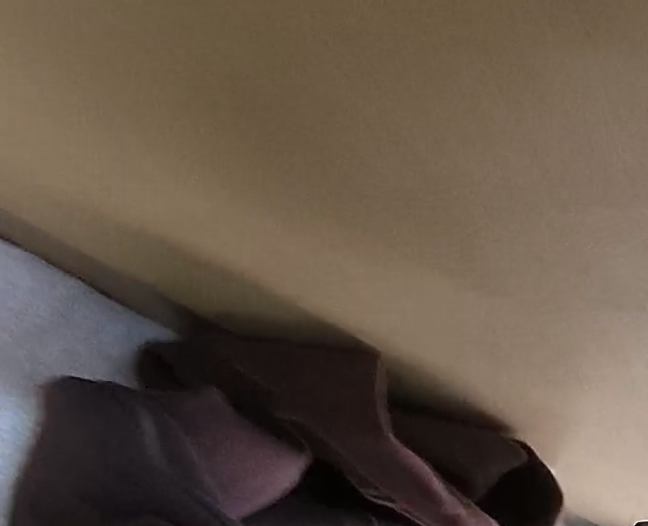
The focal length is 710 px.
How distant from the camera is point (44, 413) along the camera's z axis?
0.161m

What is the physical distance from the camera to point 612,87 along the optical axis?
8.6 cm

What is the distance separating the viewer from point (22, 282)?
16.3 cm

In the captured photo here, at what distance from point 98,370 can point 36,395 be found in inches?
0.76

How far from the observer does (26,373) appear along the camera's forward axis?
0.525 feet

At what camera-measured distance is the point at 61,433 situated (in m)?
0.157

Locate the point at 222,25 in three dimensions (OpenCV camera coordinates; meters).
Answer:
(-0.014, -0.033, 0.094)

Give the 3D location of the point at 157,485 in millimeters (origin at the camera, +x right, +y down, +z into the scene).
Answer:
(-36, 46, 144)

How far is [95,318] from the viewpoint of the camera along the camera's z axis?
0.177 m

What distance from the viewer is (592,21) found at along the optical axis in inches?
3.02

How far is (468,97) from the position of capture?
0.096 metres

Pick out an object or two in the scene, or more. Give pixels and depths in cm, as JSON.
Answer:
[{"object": "tan wall", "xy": [373, 54], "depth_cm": 9.3}]
